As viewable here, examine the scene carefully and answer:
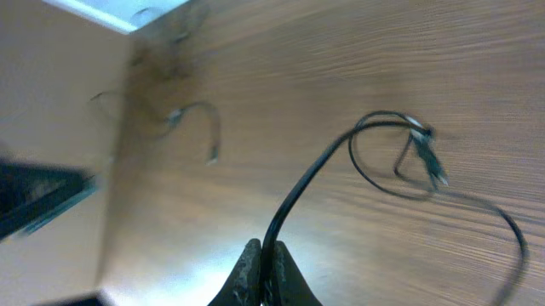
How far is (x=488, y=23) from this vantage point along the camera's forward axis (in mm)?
265

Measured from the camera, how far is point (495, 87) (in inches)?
10.04

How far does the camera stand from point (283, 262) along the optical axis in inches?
2.89

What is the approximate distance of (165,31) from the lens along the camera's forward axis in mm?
728

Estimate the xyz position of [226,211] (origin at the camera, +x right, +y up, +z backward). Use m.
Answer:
(-0.075, -0.101, -0.480)

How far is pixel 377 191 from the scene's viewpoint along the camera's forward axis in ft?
1.033

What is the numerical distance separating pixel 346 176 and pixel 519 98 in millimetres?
179

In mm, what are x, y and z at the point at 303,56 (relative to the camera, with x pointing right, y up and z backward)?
(50, 143, -410)

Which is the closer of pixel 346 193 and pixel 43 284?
pixel 346 193

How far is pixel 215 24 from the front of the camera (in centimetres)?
57.8

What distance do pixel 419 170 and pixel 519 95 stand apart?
0.346 ft

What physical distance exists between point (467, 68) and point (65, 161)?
2.994 ft

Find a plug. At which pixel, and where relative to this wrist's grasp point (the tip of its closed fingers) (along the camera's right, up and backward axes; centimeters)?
(426,152), offset (16.3, 3.5, -19.2)

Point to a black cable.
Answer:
[297, 191]

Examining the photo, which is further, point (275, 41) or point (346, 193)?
point (275, 41)

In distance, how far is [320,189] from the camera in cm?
36.4

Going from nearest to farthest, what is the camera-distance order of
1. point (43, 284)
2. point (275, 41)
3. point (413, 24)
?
point (413, 24), point (275, 41), point (43, 284)

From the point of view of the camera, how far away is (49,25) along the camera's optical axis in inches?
28.55

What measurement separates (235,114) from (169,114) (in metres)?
0.243
